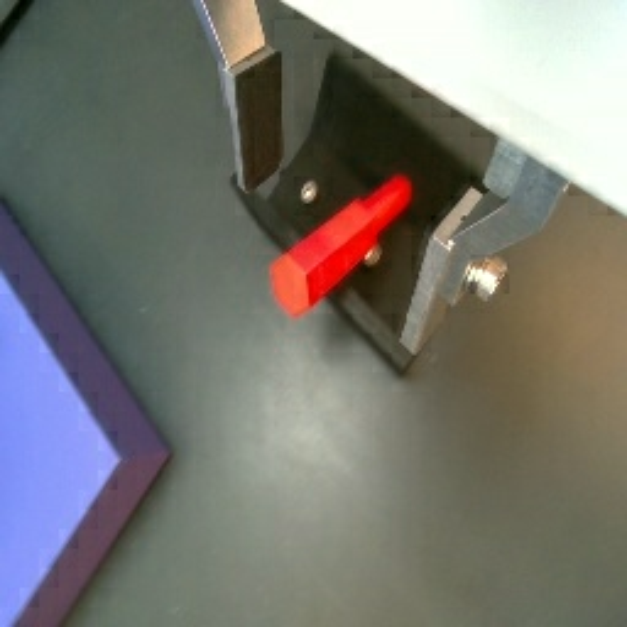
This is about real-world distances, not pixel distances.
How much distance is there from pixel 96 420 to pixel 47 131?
0.690ft

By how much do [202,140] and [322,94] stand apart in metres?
0.094

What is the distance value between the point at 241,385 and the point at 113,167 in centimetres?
16.3

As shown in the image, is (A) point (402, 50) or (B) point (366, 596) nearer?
(A) point (402, 50)

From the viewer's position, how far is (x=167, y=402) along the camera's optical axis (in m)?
0.250

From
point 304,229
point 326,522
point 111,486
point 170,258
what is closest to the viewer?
point 111,486

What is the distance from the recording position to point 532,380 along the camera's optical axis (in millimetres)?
211

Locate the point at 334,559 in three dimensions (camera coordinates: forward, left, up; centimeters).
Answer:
(21.6, -1.6, -10.3)

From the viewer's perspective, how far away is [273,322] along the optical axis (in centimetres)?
24.5

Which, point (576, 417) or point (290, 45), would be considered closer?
point (576, 417)

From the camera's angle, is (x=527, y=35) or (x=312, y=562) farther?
(x=312, y=562)

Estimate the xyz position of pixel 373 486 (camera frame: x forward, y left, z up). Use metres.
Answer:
(0.218, -0.038, -0.073)

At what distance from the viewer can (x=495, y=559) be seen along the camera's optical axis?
0.659 feet

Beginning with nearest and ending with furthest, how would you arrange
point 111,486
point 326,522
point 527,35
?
1. point 527,35
2. point 111,486
3. point 326,522

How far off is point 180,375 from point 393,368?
136mm

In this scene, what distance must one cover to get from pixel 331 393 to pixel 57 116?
0.277 m

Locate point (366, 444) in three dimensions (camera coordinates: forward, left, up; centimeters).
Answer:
(22.3, -3.5, -5.6)

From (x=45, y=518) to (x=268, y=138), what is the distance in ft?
0.596

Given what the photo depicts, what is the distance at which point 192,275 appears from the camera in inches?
10.27

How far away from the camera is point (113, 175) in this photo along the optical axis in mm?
286

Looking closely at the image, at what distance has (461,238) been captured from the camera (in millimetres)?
105

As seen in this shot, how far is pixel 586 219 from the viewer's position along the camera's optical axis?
21.9 cm

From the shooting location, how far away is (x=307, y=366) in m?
0.236
